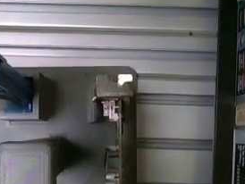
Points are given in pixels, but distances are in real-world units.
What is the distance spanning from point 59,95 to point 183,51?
0.375 feet

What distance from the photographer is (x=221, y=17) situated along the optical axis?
0.307 m

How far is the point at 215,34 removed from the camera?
12.53 inches

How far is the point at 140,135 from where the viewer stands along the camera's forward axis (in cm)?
30.6

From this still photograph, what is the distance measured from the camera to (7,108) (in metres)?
0.265

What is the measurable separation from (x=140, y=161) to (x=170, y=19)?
0.127 metres

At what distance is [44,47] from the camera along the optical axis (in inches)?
12.15

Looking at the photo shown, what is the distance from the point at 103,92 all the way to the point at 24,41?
0.153 meters

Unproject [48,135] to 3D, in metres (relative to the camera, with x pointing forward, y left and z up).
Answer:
(0.296, 0.063, -0.037)

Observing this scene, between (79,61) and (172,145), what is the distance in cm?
10.8

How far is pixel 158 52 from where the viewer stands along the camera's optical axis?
1.031ft

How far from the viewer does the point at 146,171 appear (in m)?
0.303

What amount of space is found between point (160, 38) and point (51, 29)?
0.096 m

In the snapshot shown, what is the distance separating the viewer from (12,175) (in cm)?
15.7

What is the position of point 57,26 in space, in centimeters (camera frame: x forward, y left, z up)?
(31.2, 5.8, 5.8)

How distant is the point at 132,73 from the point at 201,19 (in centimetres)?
7.7

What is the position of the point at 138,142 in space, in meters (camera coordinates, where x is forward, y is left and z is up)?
(0.305, -0.013, -0.044)

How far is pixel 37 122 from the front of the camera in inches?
11.67
